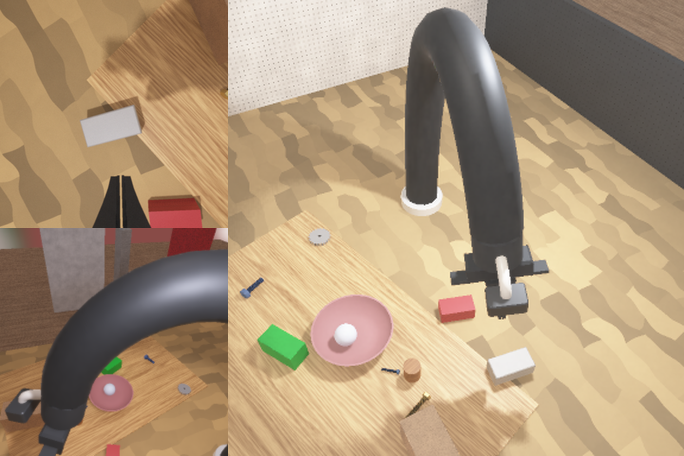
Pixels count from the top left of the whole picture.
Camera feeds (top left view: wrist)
* **the block at x=111, y=126 camera range:** 0.215 m
* **the point at x=215, y=202 range from camera:** 0.226 m
* **distance from camera to the point at x=108, y=84:** 0.241 m
